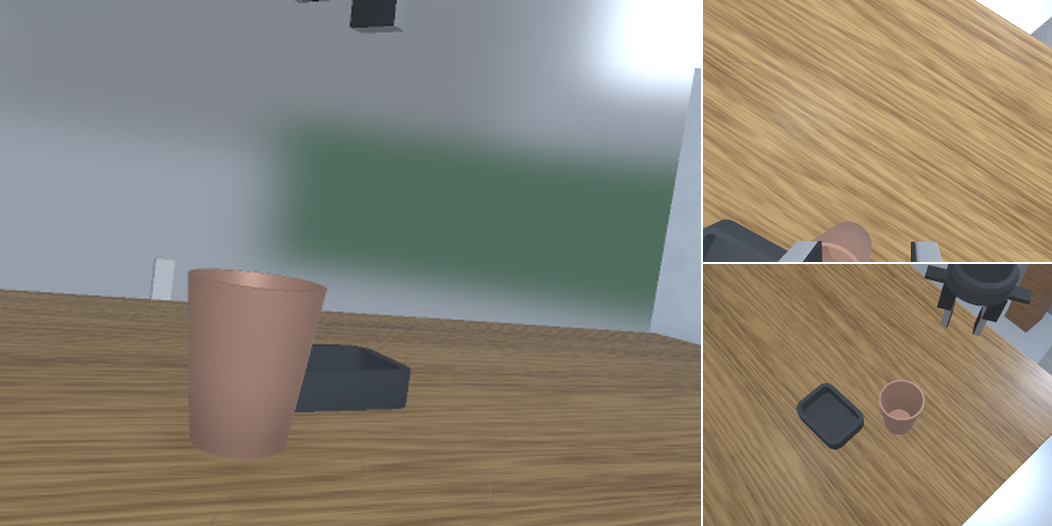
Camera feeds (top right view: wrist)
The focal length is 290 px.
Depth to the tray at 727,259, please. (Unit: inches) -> Roughly 13.5 inches.
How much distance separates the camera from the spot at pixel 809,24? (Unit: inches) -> Roughly 13.0 inches.
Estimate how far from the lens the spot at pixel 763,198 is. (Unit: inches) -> Roughly 13.3 inches.
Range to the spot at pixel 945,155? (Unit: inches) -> Roughly 12.2 inches.
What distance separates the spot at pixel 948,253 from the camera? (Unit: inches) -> Roughly 12.2 inches.
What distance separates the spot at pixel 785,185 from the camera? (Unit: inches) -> Roughly 13.2 inches.
